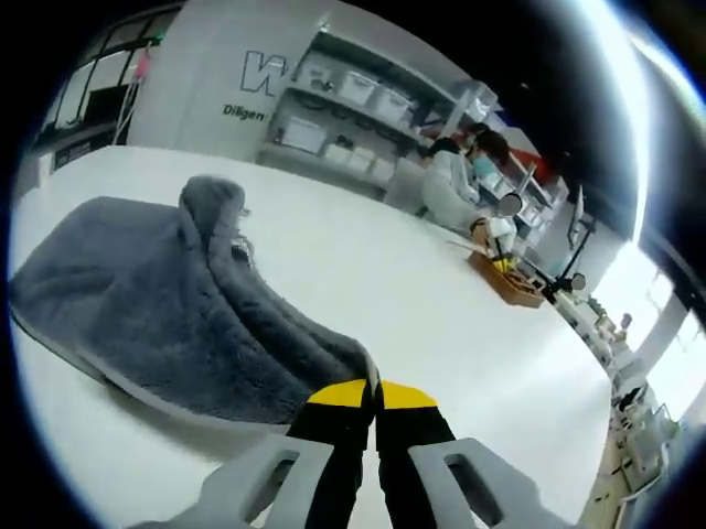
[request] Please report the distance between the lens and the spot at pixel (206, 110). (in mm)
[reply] 1468 millimetres
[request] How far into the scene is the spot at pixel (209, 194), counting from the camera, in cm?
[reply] 23.8 centimetres
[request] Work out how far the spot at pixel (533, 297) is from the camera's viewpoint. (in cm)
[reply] 71.2 centimetres
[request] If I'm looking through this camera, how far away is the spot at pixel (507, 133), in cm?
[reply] 268.7 centimetres
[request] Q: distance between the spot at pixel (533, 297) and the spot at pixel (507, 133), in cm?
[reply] 344.8 centimetres
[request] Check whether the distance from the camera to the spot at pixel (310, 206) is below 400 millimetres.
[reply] no
